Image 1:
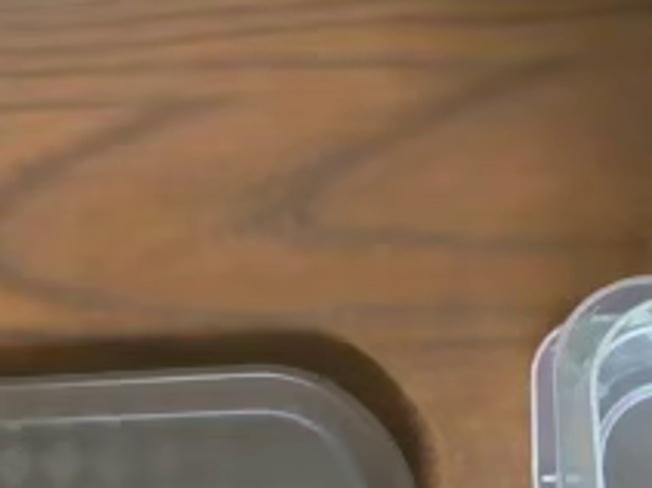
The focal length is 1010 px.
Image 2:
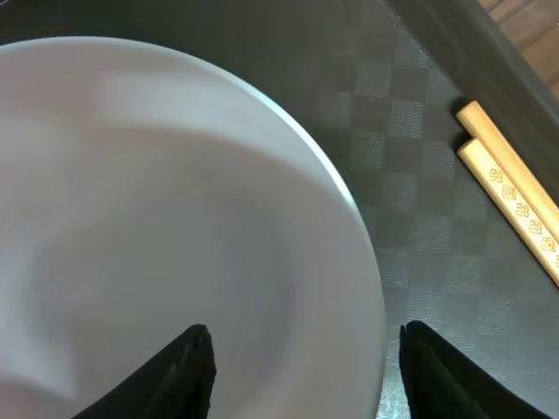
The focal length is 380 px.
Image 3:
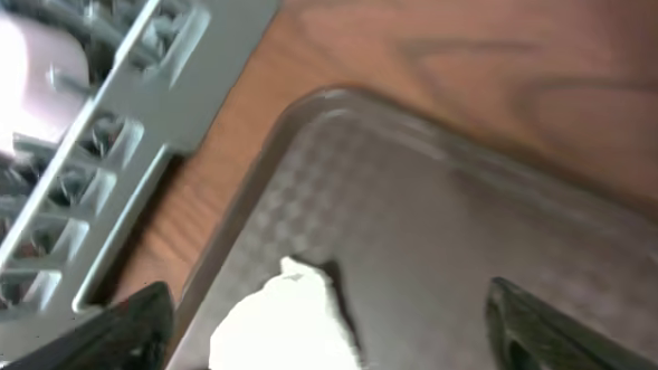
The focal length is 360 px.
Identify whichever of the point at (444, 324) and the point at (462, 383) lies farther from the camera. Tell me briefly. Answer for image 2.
The point at (444, 324), it's more distant.

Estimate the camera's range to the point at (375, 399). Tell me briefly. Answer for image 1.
Approximately 317 millimeters.

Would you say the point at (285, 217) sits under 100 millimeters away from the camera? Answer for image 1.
no

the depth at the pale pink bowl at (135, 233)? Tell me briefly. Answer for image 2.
That's 118 millimeters.

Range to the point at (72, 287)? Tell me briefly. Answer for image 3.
It's 264 millimeters away.

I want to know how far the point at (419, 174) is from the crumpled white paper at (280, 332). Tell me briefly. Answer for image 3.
I get 145 millimeters.

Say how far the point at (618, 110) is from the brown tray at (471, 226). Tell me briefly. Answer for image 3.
123 millimeters

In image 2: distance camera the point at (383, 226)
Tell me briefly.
125 millimeters from the camera.

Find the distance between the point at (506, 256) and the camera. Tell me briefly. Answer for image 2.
About 123 millimeters.

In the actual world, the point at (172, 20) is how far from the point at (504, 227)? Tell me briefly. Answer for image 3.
Roughly 259 millimeters.

